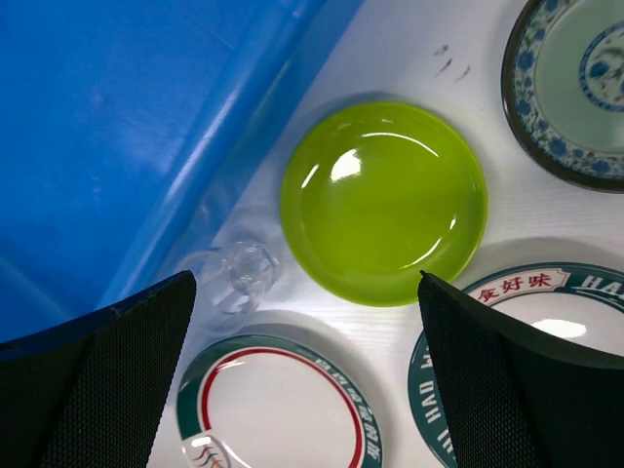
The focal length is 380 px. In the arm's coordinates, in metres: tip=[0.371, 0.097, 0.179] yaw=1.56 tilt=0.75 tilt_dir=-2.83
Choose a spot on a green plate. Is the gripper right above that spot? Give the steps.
Green plate: at (384, 194)
Spot straight below the gripper: (371, 224)
Gap right in the picture ≈ 0.009 m
Gap up in the picture ≈ 0.023 m
Picture right, in the arm's axes = (cos(yaw), sin(yaw)) = (cos(1.56), sin(1.56)) = (0.011, 1.000)
Picture up, in the arm's axes = (-sin(yaw), cos(yaw)) = (-1.000, 0.011)
Move = gap right * picture right + gap up * picture up = 0.009 * (0.011, 1.000) + 0.023 * (-1.000, 0.011) = (-0.023, 0.009) m
Goal = tip + move = (0.371, 0.097) + (-0.023, 0.009) = (0.348, 0.106) m
Distance to move = sqrt((-0.023)^2 + 0.009^2) = 0.025 m
Lined up (within 0.02 m)? 0.025 >= 0.02, so no
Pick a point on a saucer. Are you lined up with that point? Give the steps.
Saucer: at (572, 301)
Spot straight below the gripper: (371, 224)
Gap right in the picture ≈ 0.142 m
Gap up in the picture ≈ -0.048 m
Picture right, in the arm's axes = (cos(yaw), sin(yaw)) = (cos(1.56), sin(1.56)) = (0.011, 1.000)
Picture up, in the arm's axes = (-sin(yaw), cos(yaw)) = (-1.000, 0.011)
Move = gap right * picture right + gap up * picture up = 0.142 * (0.011, 1.000) + (-0.048) * (-1.000, 0.011) = (0.050, 0.141) m
Goal = tip + move = (0.371, 0.097) + (0.050, 0.141) = (0.421, 0.238) m
Distance to move = sqrt(0.050^2 + 0.141^2) = 0.150 m
Lined up (within 0.02 m)? 0.150 >= 0.02, so no
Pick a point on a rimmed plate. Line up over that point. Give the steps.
Rimmed plate: at (263, 402)
Spot straight below the gripper: (371, 224)
Gap right in the picture ≈ -0.098 m
Gap up in the picture ≈ -0.173 m
Picture right, in the arm's axes = (cos(yaw), sin(yaw)) = (cos(1.56), sin(1.56)) = (0.011, 1.000)
Picture up, in the arm's axes = (-sin(yaw), cos(yaw)) = (-1.000, 0.011)
Move = gap right * picture right + gap up * picture up = -0.098 * (0.011, 1.000) + (-0.173) * (-1.000, 0.011) = (0.172, -0.100) m
Goal = tip + move = (0.371, 0.097) + (0.172, -0.100) = (0.543, -0.003) m
Distance to move = sqrt(0.172^2 + (-0.100)^2) = 0.199 m
Lined up already (within 0.02 m)? 0.199 >= 0.02, so no
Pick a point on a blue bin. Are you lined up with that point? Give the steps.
Blue bin: at (146, 107)
Spot straight below the gripper: (371, 224)
Gap right in the picture ≈ -0.194 m
Gap up in the picture ≈ 0.094 m
Picture right, in the arm's axes = (cos(yaw), sin(yaw)) = (cos(1.56), sin(1.56)) = (0.011, 1.000)
Picture up, in the arm's axes = (-sin(yaw), cos(yaw)) = (-1.000, 0.011)
Move = gap right * picture right + gap up * picture up = -0.194 * (0.011, 1.000) + 0.094 * (-1.000, 0.011) = (-0.096, -0.193) m
Goal = tip + move = (0.371, 0.097) + (-0.096, -0.193) = (0.275, -0.096) m
Distance to move = sqrt((-0.096)^2 + (-0.193)^2) = 0.216 m
Lined up (within 0.02 m)? 0.216 >= 0.02, so no
